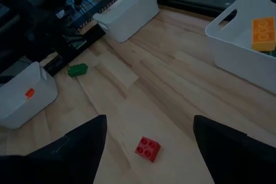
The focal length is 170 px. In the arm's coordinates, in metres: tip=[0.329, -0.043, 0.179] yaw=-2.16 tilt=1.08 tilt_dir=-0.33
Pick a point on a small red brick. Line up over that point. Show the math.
Small red brick: pixel (147, 148)
Going straight down, the gripper lands at: (198, 176)
Gap right in the picture ≈ -0.072 m
Gap up in the picture ≈ 0.047 m
Picture right, in the arm's axes = (cos(yaw), sin(yaw)) = (cos(-2.16), sin(-2.16)) = (-0.556, -0.831)
Picture up, in the arm's axes = (-sin(yaw), cos(yaw)) = (0.831, -0.556)
Move = gap right × picture right + gap up × picture up = -0.072 × (-0.556, -0.831) + 0.047 × (0.831, -0.556) = (0.079, 0.034) m
Goal = tip + move = (0.329, -0.043) + (0.079, 0.034) = (0.408, -0.009) m
Distance to move = √(0.079² + 0.034²) = 0.086 m
Lined up before the move (within 0.02 m)? 0.086 ≥ 0.02, so no
